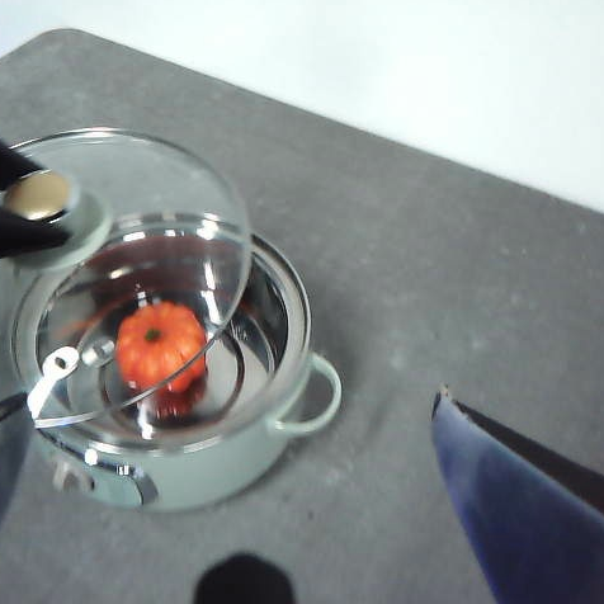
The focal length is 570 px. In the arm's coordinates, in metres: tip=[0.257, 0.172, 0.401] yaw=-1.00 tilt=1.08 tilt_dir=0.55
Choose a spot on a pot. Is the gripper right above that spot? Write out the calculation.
Pot: pixel (201, 471)
Spot straight below the gripper: below the picture
Gap right in the picture ≈ -0.011 m
Gap up in the picture ≈ 0.109 m
Picture right, in the arm's axes = (cos(yaw), sin(yaw)) = (cos(-1.00), sin(-1.00)) = (0.540, -0.841)
Picture up, in the arm's axes = (-sin(yaw), cos(yaw)) = (0.841, 0.540)
Move = gap right × picture right + gap up × picture up = -0.011 × (0.540, -0.841) + 0.109 × (0.841, 0.540) = (0.086, 0.068) m
Goal = tip + move = (0.257, 0.172) + (0.086, 0.068) = (0.343, 0.240) m
Length of the move = √(0.086² + 0.068²) = 0.110 m
Lined up (within 0.02 m)? 0.110 ≥ 0.02, so no
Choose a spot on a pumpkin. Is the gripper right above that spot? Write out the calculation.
Pumpkin: pixel (159, 345)
Spot straight below the gripper: below the picture
Gap right in the picture ≈ -0.050 m
Gap up in the picture ≈ 0.211 m
Picture right, in the arm's axes = (cos(yaw), sin(yaw)) = (cos(-1.00), sin(-1.00)) = (0.540, -0.841)
Picture up, in the arm's axes = (-sin(yaw), cos(yaw)) = (0.841, 0.540)
Move = gap right × picture right + gap up × picture up = -0.050 × (0.540, -0.841) + 0.211 × (0.841, 0.540) = (0.150, 0.156) m
Goal = tip + move = (0.257, 0.172) + (0.150, 0.156) = (0.407, 0.328) m
Length of the move = √(0.150² + 0.156²) = 0.216 m
Lined up (within 0.02 m)? 0.216 ≥ 0.02, so no
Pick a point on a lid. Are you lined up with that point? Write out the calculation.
Lid: pixel (135, 248)
Spot straight below the gripper: below the picture
Gap right in the picture ≈ -0.080 m
Gap up in the picture ≈ 0.309 m
Picture right, in the arm's axes = (cos(yaw), sin(yaw)) = (cos(-1.00), sin(-1.00)) = (0.540, -0.841)
Picture up, in the arm's axes = (-sin(yaw), cos(yaw)) = (0.841, 0.540)
Move = gap right × picture right + gap up × picture up = -0.080 × (0.540, -0.841) + 0.309 × (0.841, 0.540) = (0.217, 0.234) m
Goal = tip + move = (0.257, 0.172) + (0.217, 0.234) = (0.474, 0.406) m
Length of the move = √(0.217² + 0.234²) = 0.319 m
Lined up (within 0.02 m)? 0.319 ≥ 0.02, so no
